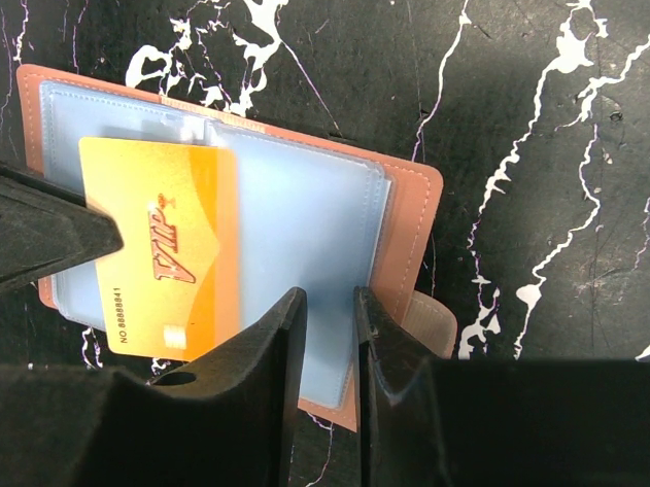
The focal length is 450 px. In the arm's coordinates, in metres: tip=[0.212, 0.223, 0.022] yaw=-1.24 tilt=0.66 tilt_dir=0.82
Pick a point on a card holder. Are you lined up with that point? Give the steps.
Card holder: pixel (311, 190)
Where the gripper would land, going straight down: (331, 291)
Gap right in the picture ≈ -0.006 m
Gap up in the picture ≈ 0.035 m
Picture right, in the arm's axes = (cos(yaw), sin(yaw)) = (cos(-1.24), sin(-1.24)) = (0.325, -0.946)
Picture up, in the arm's axes = (-sin(yaw), cos(yaw)) = (0.946, 0.325)
Move = gap right × picture right + gap up × picture up = -0.006 × (0.325, -0.946) + 0.035 × (0.946, 0.325) = (0.031, 0.017) m
New position = tip + move = (0.212, 0.223) + (0.031, 0.017) = (0.243, 0.240) m
Distance to move = √(0.031² + 0.017²) = 0.035 m
Lined up (within 0.02 m)? 0.035 ≥ 0.02, so no
